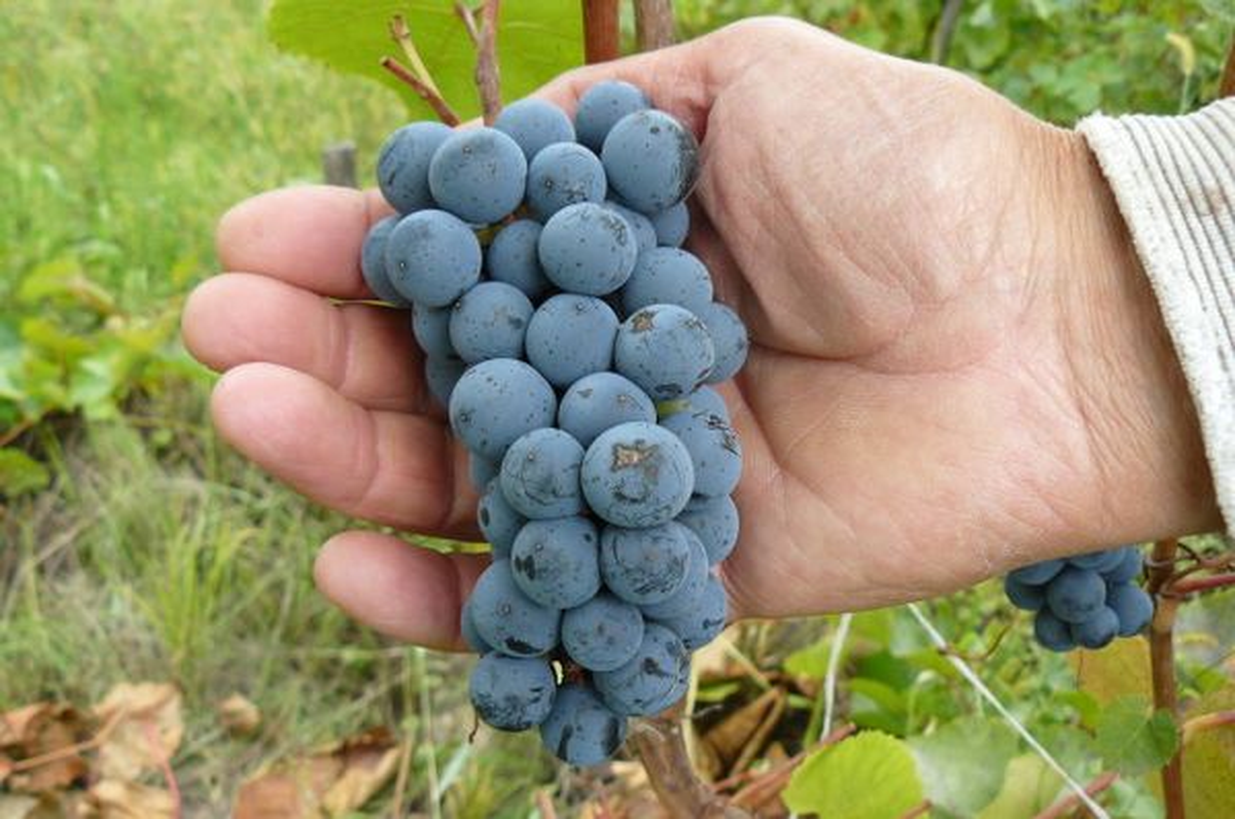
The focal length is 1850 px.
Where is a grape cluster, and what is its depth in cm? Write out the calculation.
Position in the image: (573, 398)
Endpoints: (530, 101), (616, 750)
Size in the image = sqrt((616 - 530)**2 + (750 - 101)**2) = 655 px
True size ~ 10.0 cm
Depth = focal length * true size / size in the image = 1850 * 10.0 / 655 = 28.2 cm
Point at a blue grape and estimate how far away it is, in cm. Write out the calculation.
Position in the image: (637, 476)
Endpoints: (581, 474), (692, 476)
Size in the image = sqrt((692 - 581)**2 + (476 - 474)**2) = 111 px
True size ~ 1.6 cm
Depth = focal length * true size / size in the image = 1850 * 1.6 / 111 = 26.7 cm
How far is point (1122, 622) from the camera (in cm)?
34.5
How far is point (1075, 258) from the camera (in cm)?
32.7
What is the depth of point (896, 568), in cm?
32.6
